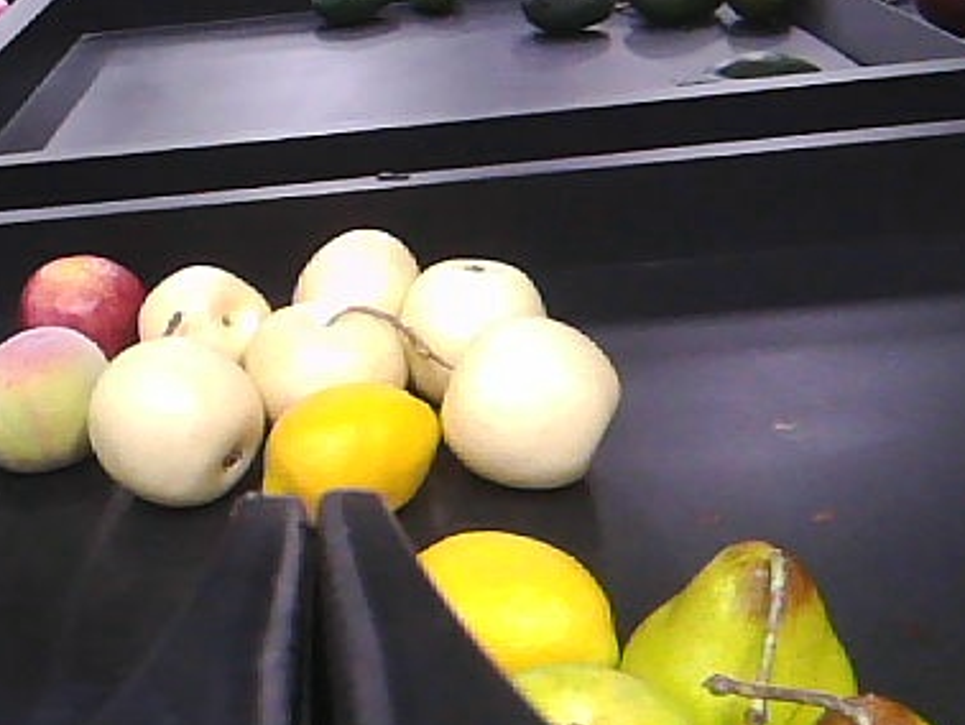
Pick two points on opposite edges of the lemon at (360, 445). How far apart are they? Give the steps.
Actual size ≈ 8.0 cm
Edges: (268, 448), (438, 443)
Apparent size = √((438 − 268)² + (448 − 443)²) = 170 px
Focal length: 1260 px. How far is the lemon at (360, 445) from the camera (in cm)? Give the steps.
Depth = focal length × actual size ÷ apparent size = 1260 × 8.0 ÷ 170 = 59.3 cm
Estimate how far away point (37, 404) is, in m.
0.643
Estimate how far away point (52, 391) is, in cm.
64.8
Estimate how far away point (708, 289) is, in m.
0.768
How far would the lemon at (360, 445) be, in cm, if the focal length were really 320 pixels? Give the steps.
Depth = focal length × actual size ÷ apparent size = 320 × 8.0 ÷ 170 = 15.1 cm
